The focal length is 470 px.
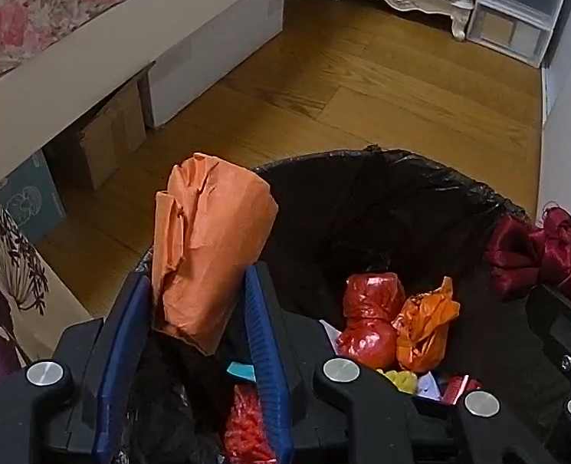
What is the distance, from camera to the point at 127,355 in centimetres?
9.0

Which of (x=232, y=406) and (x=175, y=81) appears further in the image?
(x=175, y=81)

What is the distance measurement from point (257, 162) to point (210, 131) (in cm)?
16.0

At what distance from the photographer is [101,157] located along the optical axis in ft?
3.124

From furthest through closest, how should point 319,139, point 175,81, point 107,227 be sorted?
point 319,139 → point 175,81 → point 107,227

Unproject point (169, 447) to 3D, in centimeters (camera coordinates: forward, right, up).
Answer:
(21.3, -5.2, -10.9)

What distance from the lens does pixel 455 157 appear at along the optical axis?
46.89 inches

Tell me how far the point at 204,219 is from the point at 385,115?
123.3 centimetres

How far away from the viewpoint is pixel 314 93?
1.301 metres

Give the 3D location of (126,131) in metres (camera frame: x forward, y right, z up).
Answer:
(1.005, -0.357, 0.225)

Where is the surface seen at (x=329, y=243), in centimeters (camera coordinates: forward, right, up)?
(34.2, 3.2, -0.9)

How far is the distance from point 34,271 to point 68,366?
32.5 centimetres

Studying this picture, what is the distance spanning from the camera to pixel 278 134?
1.175m

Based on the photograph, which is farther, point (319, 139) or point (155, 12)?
point (319, 139)

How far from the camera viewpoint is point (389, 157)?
0.304 meters

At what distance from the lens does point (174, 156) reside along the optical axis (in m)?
1.087

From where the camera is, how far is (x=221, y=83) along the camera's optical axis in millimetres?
1283

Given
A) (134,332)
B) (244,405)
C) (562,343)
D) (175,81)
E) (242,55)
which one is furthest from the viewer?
(242,55)

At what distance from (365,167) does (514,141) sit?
1167 millimetres

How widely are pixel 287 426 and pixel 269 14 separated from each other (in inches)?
57.86

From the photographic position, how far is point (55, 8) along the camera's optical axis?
0.599 metres

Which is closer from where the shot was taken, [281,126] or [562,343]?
[562,343]

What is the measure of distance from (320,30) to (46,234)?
44.87 inches
